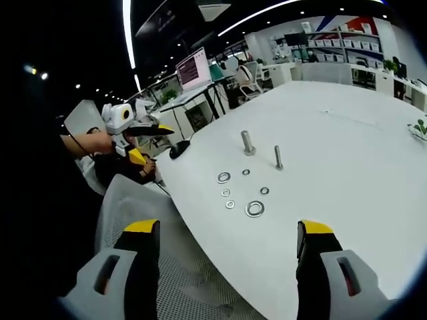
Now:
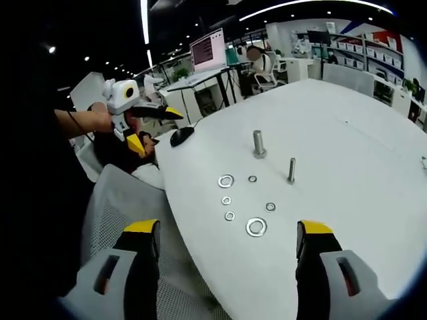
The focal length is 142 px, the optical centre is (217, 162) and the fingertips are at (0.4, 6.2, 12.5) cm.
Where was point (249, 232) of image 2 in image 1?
[248, 214]
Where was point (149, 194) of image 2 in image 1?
[157, 201]
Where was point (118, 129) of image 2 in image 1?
[119, 145]
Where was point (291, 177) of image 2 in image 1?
[279, 163]
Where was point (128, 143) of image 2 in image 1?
[130, 157]
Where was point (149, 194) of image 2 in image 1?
[156, 201]
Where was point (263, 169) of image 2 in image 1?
[254, 162]
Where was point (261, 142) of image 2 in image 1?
[249, 140]
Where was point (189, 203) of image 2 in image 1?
[193, 201]
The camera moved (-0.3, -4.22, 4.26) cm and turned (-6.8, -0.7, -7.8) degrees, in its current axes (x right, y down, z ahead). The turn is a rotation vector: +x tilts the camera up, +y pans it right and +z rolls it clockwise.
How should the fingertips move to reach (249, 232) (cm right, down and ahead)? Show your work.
In image 1: (248, 214)
Lens distortion: too large to triangulate
Depth by eye ~ 21.0 cm
Right of the camera ~ 5.2 cm
Down from the camera ~ 11.5 cm
From the fingertips = (right, down, depth) - fingertips = (5.2, 11.5, 21.0) - (0.4, 6.2, 12.5) = (4.8, 5.3, 8.5) cm
Between the fingers? no
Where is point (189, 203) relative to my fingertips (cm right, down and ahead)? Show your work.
In image 1: (193, 201)
Lens distortion: small
Corrected for the turn = (193, 201) rotated by (6.8, 0.7, 7.8) degrees = (192, 180)
Disparity in y = 180 - 203 = -23 px
Pixels from centre = 180 - 162 = 18 px
Depth = (focal length * move down - pixels from centre * move ahead) / disparity = (142 * (-4.22) - 18 * 4.26) / (-23) = (-599.24 - 76.68) / (-23) = -675.92 / (-23) = 29.4 cm
Right of the camera ~ -6.1 cm
Down from the camera ~ 8.9 cm
From the fingertips = (right, down, depth) - fingertips = (-6.1, 8.9, 29.4) - (0.4, 6.2, 12.5) = (-6.5, 2.7, 16.9) cm
Between the fingers? no
